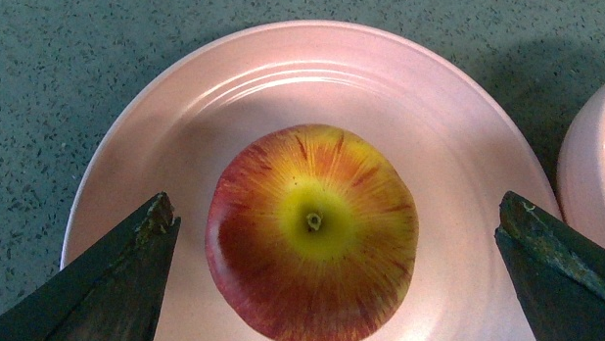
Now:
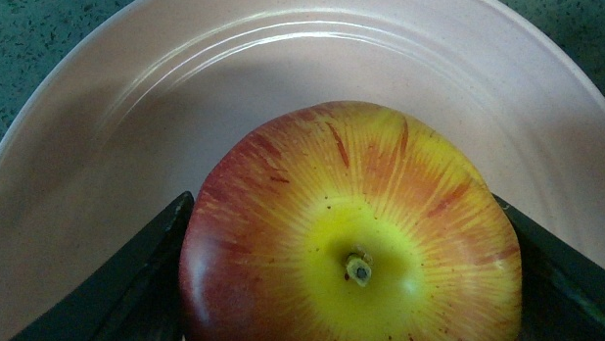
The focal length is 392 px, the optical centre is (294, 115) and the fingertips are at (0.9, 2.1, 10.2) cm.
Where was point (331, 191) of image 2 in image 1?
[296, 174]
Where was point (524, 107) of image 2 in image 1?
[461, 130]
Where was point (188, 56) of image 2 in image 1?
[217, 95]
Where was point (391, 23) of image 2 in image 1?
[365, 71]
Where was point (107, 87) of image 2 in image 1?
[161, 117]
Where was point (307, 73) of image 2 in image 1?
[304, 106]
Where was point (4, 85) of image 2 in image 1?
[80, 116]
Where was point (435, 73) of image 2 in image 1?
[398, 106]
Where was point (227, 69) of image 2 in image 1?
[245, 103]
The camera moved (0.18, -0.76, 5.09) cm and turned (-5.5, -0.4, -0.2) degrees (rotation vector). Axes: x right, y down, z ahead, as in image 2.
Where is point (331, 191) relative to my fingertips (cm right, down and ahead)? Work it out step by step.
Same point in image 1: (296, 174)
Lens distortion: small
With the camera's turn undone = (296, 174) rotated by (5.5, 0.4, 0.2) degrees = (299, 136)
Disparity in y = 136 - 191 = -55 px
Pixels from centre = 136 - 115 = 21 px
Depth = (focal length * move down - pixels from centre * move ahead) / disparity = (392 * (-0.76) - 21 * 5.09) / (-55) = (-297.92 - 106.89) / (-55) = -404.81 / (-55) = 7.4 cm
Right of the camera = (x - centre x) * depth / focal length = (331 - 294) * 7.4 / 392 = 0.7 cm
Down from the camera = (y - centre y) * depth / focal length = (191 - 115) * 7.4 / 392 = 1.4 cm
Offset = (right, down, depth) - fingertips = (0.7, 1.4, 7.4) - (0.9, 2.1, 10.2) = (-0.2, -0.7, -2.8) cm
Would the fingertips close on that exact spot? no
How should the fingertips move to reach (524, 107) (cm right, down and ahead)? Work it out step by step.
Same point in image 1: (461, 130)
Lens distortion: small
With the camera's turn undone = (461, 130) rotated by (5.5, 0.4, 0.2) degrees = (464, 93)
Disparity in x = 464 - 524 = -60 px
Pixels from centre = 464 - 294 = 170 px
Depth = (focal length * move right - pixels from centre * move ahead) / disparity = (392 * 0.18 - 170 * 5.09) / (-60) = (70.56 - 865.3) / (-60) = -794.74 / (-60) = 13.2 cm
Right of the camera = (x - centre x) * depth / focal length = (524 - 294) * 13.2 / 392 = 7.7 cm
Down from the camera = (y - centre y) * depth / focal length = (107 - 115) * 13.2 / 392 = -0.3 cm
Offset = (right, down, depth) - fingertips = (7.7, -0.3, 13.2) - (0.9, 2.1, 10.2) = (6.8, -2.4, 3.0) cm
Would the fingertips close on that exact spot? no
